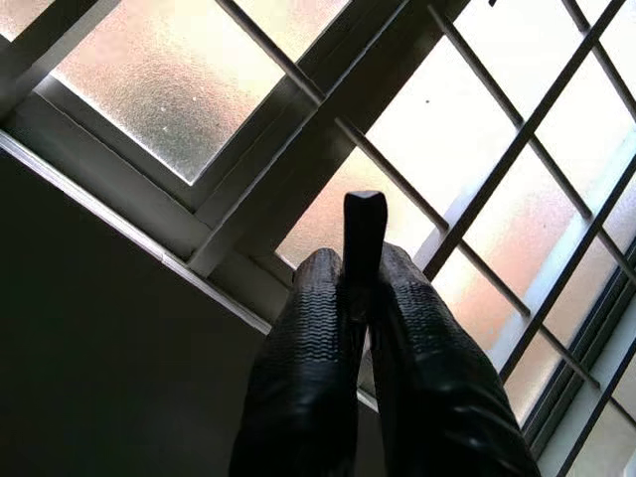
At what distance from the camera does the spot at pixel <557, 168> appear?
Approximately 21.5 inches.
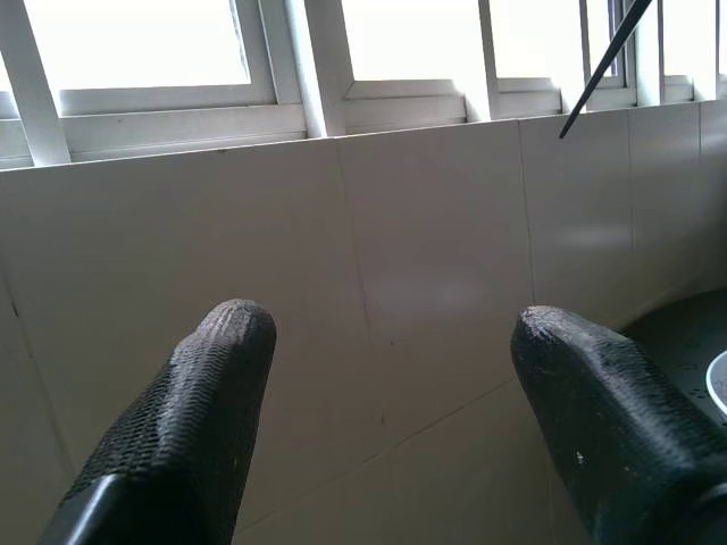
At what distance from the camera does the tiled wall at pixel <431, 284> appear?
Approximately 14.9 inches.
